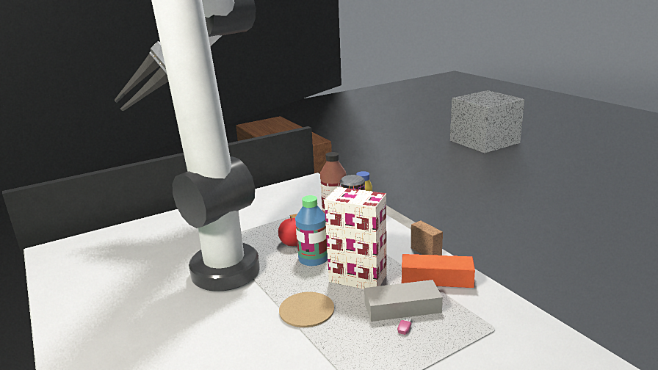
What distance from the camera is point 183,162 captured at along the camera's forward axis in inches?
53.38

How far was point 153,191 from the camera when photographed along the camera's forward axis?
1.341 metres

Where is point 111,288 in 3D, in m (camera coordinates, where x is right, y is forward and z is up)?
(-0.422, 1.022, -0.200)

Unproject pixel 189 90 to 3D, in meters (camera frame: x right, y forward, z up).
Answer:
(-0.232, 0.877, 0.157)

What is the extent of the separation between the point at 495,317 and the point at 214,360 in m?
0.466

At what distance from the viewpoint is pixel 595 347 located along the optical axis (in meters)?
0.810

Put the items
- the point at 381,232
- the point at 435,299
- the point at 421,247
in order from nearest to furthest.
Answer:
the point at 435,299
the point at 381,232
the point at 421,247

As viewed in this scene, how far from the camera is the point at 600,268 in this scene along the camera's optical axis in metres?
2.577

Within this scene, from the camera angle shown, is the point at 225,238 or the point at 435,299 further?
the point at 225,238

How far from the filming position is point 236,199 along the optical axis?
959 millimetres

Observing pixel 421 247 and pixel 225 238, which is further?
pixel 421 247

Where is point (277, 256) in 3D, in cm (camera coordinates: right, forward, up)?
(-10.6, 109.8, -14.9)

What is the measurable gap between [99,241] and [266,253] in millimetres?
400

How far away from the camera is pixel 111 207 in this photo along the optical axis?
4.260 feet

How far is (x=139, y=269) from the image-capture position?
108.0 cm

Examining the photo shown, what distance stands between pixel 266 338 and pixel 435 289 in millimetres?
298

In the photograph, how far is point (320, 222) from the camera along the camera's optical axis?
1027 mm

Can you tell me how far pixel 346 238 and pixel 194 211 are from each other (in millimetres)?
276

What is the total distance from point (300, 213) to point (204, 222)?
7.67 inches

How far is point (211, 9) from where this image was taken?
3.415ft

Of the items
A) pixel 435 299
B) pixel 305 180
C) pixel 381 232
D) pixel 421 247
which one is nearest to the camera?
pixel 435 299

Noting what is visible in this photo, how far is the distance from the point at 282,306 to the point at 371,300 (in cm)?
16.1

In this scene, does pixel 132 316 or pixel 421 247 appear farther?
pixel 421 247
